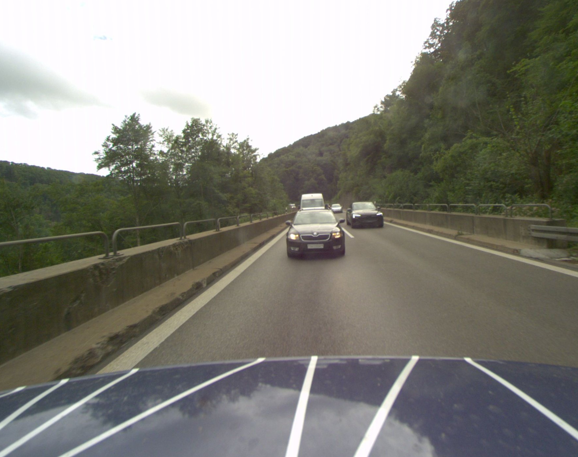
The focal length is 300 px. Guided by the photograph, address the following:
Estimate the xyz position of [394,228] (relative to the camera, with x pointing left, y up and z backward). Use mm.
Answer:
(-6409, -3, -17362)

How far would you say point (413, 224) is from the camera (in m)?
17.6

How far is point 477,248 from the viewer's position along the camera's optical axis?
365 inches

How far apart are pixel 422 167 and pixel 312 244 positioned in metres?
34.5

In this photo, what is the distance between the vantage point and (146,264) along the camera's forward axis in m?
5.52

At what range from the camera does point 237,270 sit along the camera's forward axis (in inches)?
332

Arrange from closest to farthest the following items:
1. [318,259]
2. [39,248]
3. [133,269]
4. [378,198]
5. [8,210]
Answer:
[133,269] → [318,259] → [378,198] → [8,210] → [39,248]

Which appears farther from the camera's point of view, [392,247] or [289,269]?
[392,247]

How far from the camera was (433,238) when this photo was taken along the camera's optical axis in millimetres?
12179

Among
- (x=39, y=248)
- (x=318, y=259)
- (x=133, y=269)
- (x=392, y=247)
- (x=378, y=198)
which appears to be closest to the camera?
(x=133, y=269)

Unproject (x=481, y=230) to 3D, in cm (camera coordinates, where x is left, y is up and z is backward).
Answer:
(-699, -9, -1021)

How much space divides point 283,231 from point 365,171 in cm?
4425

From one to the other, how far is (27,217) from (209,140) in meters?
28.5

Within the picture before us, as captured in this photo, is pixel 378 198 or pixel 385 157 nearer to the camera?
pixel 378 198

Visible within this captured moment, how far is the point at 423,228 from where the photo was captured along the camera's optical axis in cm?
1510

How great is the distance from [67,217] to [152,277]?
2256 inches

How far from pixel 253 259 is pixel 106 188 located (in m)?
47.6

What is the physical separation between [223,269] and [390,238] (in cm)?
819

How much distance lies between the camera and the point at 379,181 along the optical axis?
4739 centimetres

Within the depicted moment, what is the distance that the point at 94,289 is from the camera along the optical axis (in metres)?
4.36

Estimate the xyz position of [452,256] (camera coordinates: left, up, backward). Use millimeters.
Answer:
(-4741, -809, -8255)

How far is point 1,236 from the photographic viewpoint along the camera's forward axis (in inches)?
1712

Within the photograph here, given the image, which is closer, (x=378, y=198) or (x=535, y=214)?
(x=535, y=214)
